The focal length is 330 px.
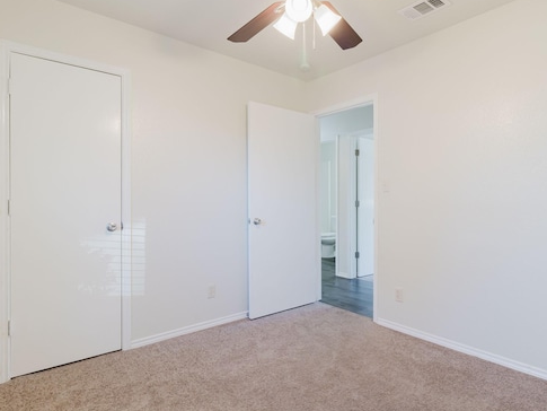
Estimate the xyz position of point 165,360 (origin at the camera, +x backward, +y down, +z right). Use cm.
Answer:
(-246, 113, -77)

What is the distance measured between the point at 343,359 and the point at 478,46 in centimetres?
251

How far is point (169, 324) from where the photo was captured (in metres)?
2.87

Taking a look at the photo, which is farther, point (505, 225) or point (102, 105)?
point (102, 105)

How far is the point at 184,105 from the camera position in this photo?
296 cm

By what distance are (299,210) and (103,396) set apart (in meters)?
2.26

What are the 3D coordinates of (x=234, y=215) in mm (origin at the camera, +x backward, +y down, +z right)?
(-3236, 95, -369)

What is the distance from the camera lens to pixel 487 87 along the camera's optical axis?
2240mm

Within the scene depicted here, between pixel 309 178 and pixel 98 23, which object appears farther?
pixel 309 178

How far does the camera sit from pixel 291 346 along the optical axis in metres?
2.59

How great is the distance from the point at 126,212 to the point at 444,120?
262cm

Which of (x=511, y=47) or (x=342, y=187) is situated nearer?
(x=511, y=47)

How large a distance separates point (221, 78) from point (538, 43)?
2.53 m

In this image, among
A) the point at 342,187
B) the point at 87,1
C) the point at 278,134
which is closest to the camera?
the point at 87,1

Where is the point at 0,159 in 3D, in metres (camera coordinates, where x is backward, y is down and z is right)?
(-2.25, -0.29, -1.72)

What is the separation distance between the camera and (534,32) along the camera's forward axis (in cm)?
200

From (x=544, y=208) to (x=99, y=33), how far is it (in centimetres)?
339

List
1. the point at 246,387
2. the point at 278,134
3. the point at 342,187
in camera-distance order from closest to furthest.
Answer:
the point at 246,387, the point at 278,134, the point at 342,187

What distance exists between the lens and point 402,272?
280 centimetres

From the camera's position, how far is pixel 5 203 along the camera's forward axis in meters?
2.27

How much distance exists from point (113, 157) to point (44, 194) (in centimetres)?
50

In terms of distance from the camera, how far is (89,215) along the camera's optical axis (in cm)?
253

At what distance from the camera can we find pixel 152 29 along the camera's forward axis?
2.76 meters
